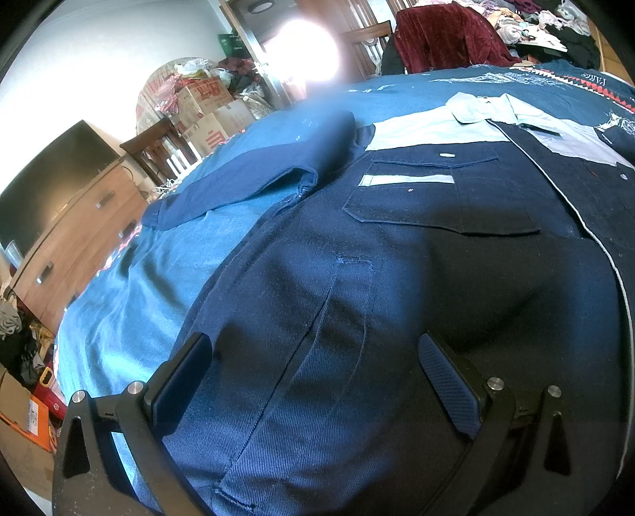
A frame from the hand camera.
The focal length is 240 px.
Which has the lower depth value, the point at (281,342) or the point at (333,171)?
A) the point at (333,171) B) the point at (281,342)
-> B
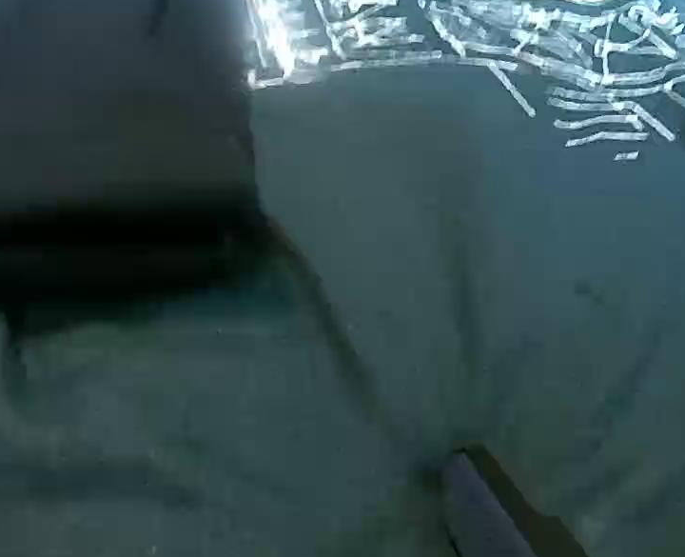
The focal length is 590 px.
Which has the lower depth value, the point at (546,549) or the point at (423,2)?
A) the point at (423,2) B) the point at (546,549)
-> B
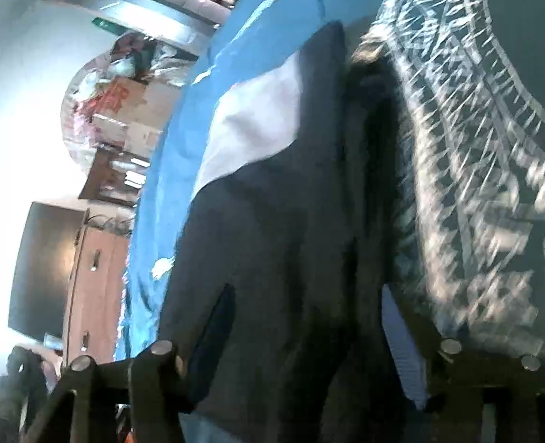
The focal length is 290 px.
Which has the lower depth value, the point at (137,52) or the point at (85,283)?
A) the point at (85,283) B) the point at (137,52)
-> A
